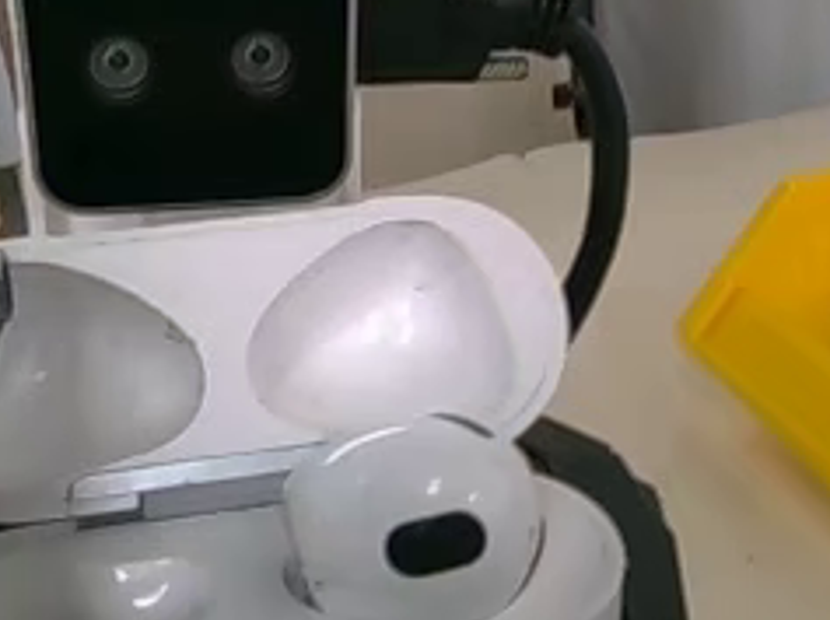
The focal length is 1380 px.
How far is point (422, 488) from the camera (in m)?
0.109
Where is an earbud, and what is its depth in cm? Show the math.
Position in the image: (415, 520)
Edge pixels: (297, 544), (536, 510)
Apparent span = sqrt((536 - 297)**2 + (544 - 510)**2) = 241 px
Actual span ~ 1.9 cm
Depth = focal length * actual span / apparent span = 1380 * 1.9 / 241 = 10.9 cm
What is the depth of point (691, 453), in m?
0.421
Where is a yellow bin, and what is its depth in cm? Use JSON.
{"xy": [786, 299], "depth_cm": 45.0}
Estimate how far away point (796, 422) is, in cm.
38.1
